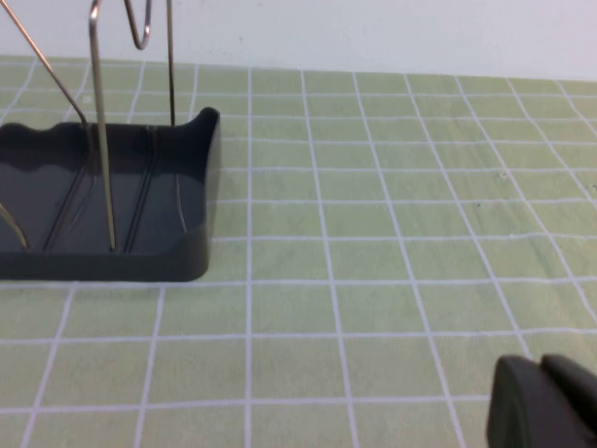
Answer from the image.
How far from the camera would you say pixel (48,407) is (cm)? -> 29.1 centimeters
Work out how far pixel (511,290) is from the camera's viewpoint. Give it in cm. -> 38.5 centimeters
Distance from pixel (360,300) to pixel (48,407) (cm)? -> 18.3 centimeters
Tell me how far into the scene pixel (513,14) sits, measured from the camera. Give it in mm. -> 602 millimeters
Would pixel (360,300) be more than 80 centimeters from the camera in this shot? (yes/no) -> no
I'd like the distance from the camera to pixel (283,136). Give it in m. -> 0.513 meters
